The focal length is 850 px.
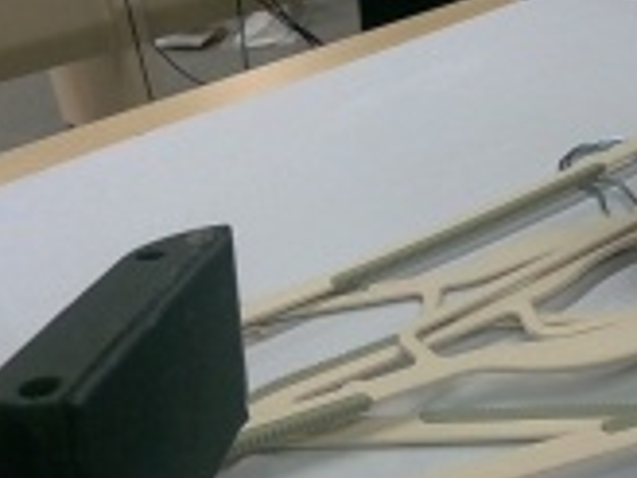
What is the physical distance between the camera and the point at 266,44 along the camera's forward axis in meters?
2.104

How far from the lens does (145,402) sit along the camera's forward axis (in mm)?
80

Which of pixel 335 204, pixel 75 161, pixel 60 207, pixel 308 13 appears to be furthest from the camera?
pixel 308 13

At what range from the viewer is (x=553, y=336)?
0.983ft

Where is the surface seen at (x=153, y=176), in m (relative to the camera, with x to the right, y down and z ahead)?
(-0.083, -0.033, 0.468)

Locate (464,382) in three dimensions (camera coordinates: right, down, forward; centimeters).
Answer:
(5.1, 5.0, 29.1)

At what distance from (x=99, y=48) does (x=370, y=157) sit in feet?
4.561

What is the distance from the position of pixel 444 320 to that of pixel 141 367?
0.823ft

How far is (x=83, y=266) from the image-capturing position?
39.9 cm

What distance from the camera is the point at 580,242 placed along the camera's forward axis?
34.8cm

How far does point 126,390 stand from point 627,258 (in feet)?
0.984

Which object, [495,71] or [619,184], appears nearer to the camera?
[619,184]

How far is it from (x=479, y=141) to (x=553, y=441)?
0.231m

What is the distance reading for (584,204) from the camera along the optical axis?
0.381 meters

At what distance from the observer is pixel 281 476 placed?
0.270 meters

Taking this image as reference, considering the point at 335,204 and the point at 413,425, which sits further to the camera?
the point at 335,204

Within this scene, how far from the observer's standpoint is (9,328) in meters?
0.366

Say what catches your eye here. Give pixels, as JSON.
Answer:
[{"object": "hangers", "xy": [522, 332]}]
